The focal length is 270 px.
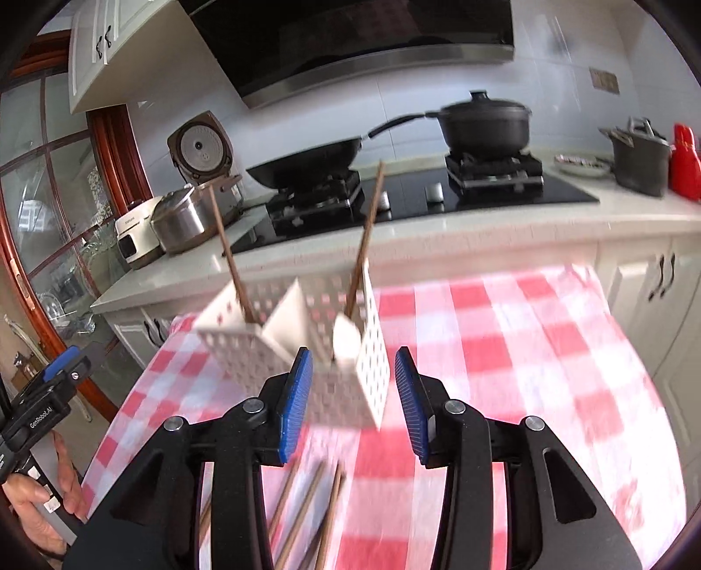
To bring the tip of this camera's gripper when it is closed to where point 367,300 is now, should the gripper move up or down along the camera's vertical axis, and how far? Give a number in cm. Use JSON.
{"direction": "up", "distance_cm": 2.8}

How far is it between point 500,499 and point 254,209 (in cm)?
104.4

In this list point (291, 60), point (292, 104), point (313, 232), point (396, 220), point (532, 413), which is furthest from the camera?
point (292, 104)

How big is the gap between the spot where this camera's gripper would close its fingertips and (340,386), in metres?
0.084

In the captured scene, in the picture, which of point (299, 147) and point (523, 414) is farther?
point (299, 147)

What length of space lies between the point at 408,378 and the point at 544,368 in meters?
0.243

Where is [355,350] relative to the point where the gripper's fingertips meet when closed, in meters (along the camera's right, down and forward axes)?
(0.002, 0.007, 0.062)

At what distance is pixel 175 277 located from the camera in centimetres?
54.4

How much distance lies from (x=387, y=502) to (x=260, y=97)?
1.018 meters

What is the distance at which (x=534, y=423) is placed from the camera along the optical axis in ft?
0.200

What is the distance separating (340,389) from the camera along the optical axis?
20.6 cm

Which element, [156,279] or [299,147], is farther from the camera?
[299,147]

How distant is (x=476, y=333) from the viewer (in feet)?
1.030

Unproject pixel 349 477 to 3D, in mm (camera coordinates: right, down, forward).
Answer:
(-2, 172, 205)

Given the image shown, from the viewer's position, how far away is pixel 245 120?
819mm

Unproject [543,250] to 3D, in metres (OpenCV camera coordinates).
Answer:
(0.311, -0.064, 0.358)

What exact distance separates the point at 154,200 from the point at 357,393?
1.055 m

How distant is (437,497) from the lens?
6.64 inches

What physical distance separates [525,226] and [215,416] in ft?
1.672

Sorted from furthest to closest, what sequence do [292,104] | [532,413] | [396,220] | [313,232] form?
[292,104]
[313,232]
[396,220]
[532,413]

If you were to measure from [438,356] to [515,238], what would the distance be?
213 mm

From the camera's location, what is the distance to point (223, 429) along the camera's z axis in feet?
0.212

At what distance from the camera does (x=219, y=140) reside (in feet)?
2.549

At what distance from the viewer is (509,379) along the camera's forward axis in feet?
0.801

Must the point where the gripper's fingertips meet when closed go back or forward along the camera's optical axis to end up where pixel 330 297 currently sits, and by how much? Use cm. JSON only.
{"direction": "forward", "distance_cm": 12.4}

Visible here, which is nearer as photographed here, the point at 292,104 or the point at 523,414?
the point at 523,414

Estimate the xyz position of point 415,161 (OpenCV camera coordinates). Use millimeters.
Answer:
(213, -432, 825)
